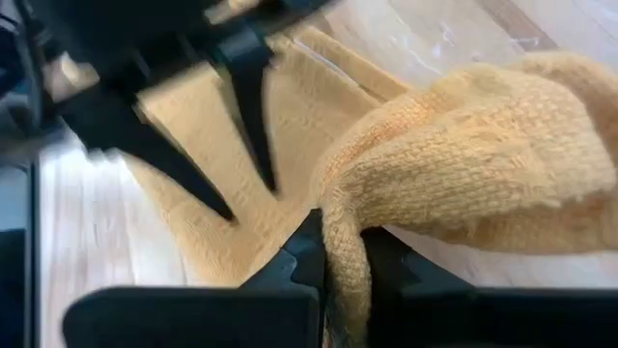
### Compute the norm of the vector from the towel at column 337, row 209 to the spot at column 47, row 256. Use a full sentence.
The 3D distance between the towel at column 337, row 209 and the spot at column 47, row 256 comes to 31.4 cm.

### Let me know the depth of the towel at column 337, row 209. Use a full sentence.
The distance from the camera to the towel at column 337, row 209 is 8.7 cm.

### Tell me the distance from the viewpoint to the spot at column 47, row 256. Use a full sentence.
The camera sees the spot at column 47, row 256 at a depth of 27.8 cm.

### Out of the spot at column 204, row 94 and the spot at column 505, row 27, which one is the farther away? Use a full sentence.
Of the two, the spot at column 204, row 94 and the spot at column 505, row 27, the farther is the spot at column 204, row 94.

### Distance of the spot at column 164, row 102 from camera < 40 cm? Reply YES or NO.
YES

